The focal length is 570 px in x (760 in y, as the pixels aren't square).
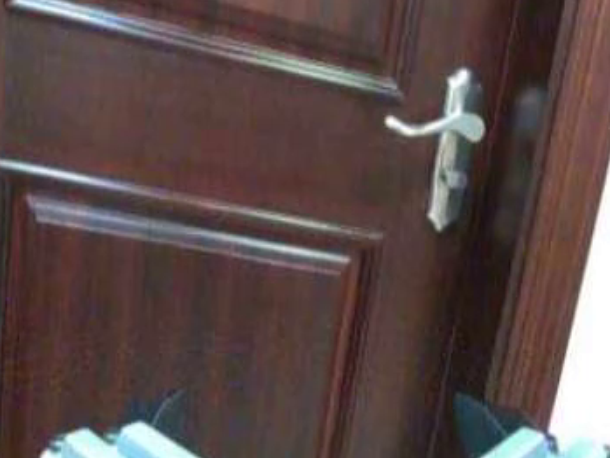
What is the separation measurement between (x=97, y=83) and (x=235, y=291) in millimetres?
247

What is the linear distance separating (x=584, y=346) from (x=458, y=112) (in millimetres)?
259

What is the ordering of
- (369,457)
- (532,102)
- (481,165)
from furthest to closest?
1. (369,457)
2. (481,165)
3. (532,102)

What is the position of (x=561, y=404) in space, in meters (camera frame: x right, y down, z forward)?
(0.312, 0.159, 0.699)

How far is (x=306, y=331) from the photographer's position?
743mm

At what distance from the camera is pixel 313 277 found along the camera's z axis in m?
0.73

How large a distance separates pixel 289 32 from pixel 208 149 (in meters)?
0.14

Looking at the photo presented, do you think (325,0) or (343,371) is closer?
(325,0)

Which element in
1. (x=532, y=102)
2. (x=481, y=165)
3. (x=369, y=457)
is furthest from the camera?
(x=369, y=457)

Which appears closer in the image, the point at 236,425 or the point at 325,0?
the point at 325,0

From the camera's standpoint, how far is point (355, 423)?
2.574ft

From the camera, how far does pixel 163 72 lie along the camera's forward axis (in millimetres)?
648

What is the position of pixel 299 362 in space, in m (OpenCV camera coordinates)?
(-0.007, 0.130, 0.751)

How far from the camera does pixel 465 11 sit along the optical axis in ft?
2.26

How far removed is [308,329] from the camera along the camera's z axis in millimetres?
743

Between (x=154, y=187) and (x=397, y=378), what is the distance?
0.37 meters

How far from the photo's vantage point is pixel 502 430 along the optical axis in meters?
0.16

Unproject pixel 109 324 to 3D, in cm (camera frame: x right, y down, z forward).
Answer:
(-24.2, 8.7, 70.0)

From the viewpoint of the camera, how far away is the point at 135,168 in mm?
665

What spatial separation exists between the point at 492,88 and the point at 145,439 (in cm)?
64.9

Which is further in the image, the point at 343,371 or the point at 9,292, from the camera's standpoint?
the point at 343,371

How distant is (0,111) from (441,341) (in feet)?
1.92

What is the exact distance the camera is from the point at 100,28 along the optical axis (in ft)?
2.06
